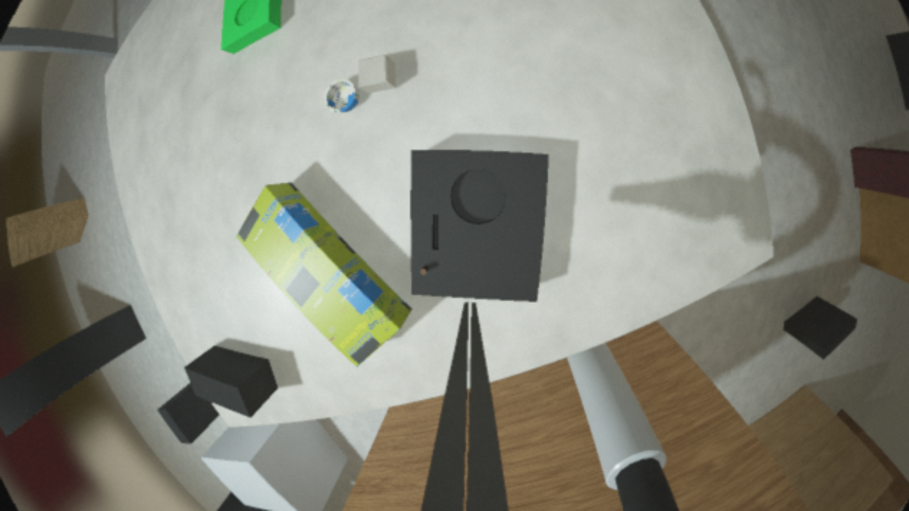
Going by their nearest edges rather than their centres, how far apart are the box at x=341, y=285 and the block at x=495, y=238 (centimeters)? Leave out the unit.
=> 3
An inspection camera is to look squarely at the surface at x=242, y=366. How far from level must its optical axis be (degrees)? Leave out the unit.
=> 0
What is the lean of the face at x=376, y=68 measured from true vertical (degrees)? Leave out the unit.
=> 90
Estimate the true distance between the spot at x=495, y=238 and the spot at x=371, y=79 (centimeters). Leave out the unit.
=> 16
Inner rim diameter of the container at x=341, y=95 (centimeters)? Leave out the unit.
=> 3
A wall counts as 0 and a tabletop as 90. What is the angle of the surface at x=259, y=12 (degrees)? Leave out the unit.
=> 84
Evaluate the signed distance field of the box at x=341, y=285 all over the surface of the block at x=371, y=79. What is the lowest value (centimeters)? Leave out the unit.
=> 12
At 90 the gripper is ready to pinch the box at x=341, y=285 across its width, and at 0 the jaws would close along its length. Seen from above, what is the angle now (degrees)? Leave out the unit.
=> 45
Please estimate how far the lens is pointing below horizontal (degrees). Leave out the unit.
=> 74
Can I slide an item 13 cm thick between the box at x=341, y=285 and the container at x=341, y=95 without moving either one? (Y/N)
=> N.
